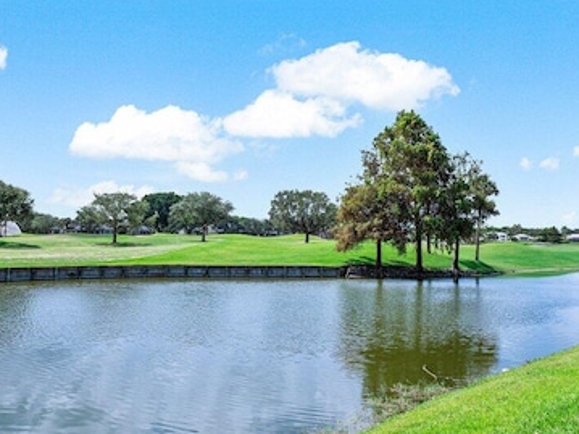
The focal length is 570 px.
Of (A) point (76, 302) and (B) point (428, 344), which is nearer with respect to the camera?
(B) point (428, 344)

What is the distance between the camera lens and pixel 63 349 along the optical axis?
19654 millimetres

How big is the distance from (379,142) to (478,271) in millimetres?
18815

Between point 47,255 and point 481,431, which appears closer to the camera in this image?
point 481,431

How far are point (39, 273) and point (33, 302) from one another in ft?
53.7

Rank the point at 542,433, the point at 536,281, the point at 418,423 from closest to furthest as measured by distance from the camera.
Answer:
the point at 542,433
the point at 418,423
the point at 536,281

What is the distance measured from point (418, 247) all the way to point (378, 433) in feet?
160

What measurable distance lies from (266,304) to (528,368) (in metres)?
20.6

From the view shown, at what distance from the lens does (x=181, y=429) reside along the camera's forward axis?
1170 centimetres

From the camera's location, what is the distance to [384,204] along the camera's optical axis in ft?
190

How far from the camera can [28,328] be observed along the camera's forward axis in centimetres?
2382

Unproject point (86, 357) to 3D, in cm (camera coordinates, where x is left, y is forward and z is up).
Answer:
(690, 1851, -476)

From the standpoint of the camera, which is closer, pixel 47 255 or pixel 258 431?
pixel 258 431

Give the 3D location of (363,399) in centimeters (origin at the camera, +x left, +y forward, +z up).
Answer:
(-187, 1438, -466)

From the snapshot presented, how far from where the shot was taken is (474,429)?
8558 mm

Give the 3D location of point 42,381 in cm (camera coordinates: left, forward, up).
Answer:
(702, 1538, -468)

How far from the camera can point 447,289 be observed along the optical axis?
4637 cm

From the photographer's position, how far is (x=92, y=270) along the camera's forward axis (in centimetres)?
5135

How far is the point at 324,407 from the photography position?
44.7ft

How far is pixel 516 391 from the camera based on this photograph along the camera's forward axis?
1147cm

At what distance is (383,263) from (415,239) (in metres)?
5.47

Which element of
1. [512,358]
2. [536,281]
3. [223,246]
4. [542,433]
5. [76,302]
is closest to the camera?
[542,433]

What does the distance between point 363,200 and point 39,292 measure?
32.2 m
